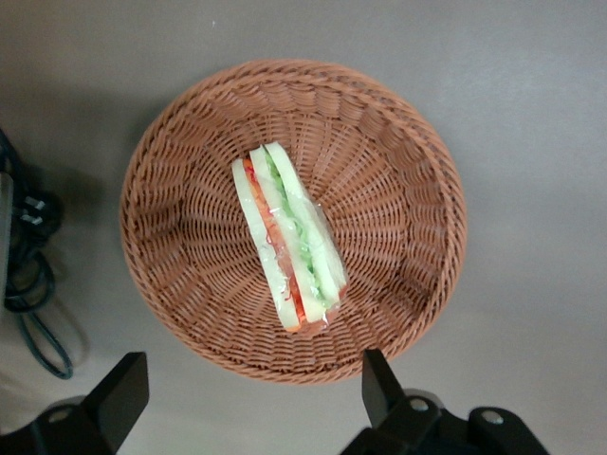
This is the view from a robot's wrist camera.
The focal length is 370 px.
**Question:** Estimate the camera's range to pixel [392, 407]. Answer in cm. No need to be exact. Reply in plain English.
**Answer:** The estimated depth of pixel [392, 407] from the camera is 11 cm.

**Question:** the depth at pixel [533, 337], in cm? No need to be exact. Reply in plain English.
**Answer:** Seen from the camera, pixel [533, 337] lies at a depth of 39 cm.

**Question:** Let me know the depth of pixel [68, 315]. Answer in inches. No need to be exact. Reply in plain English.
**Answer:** Pixel [68, 315] is at a depth of 16 in.

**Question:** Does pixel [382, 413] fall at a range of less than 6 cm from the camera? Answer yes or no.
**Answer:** no

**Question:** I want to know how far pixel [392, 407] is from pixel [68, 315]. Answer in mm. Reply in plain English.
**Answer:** The segment joining pixel [392, 407] and pixel [68, 315] has a length of 428 mm.

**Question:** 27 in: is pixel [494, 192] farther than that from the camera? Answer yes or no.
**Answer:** no

